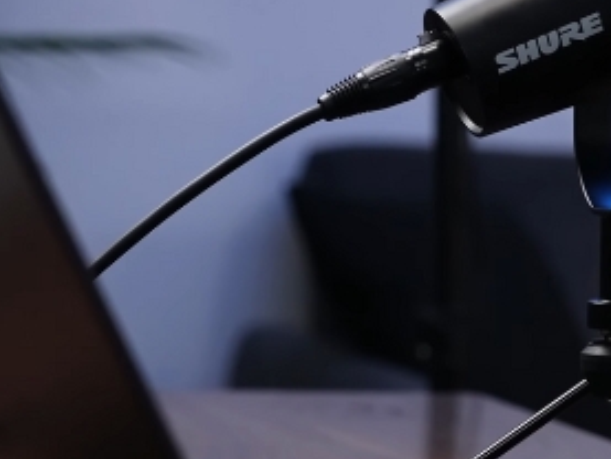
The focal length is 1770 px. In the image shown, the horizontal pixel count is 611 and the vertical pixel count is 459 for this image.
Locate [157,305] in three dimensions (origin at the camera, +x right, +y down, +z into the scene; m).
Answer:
(-0.20, 0.10, 2.37)

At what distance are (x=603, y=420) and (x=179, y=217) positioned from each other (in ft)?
2.53

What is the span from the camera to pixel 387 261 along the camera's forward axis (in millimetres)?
2166

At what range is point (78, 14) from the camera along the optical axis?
2.28 metres

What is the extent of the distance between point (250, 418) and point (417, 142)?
3.96 feet

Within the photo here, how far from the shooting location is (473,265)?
212 cm

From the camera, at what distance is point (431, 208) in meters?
2.13

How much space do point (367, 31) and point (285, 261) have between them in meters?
0.33

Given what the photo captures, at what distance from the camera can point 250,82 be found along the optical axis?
2.34 m

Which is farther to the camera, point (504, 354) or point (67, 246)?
point (504, 354)

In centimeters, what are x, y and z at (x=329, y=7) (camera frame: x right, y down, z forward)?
(3, -30, 236)

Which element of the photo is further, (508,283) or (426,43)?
(508,283)

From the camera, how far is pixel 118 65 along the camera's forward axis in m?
2.30

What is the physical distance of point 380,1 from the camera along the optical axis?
2.38 meters

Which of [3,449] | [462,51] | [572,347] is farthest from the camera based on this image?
[572,347]

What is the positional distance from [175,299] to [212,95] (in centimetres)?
28

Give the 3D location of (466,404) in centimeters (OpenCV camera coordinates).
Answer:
(12, 13, 132)

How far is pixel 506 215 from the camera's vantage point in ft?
6.99

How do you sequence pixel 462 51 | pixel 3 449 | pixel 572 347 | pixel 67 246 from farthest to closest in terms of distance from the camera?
pixel 572 347 > pixel 462 51 > pixel 3 449 > pixel 67 246

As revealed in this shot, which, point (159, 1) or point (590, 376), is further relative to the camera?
point (159, 1)

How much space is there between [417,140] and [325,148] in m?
0.16

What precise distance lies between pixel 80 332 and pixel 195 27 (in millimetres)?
1845

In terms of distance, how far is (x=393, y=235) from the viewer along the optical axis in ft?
7.05
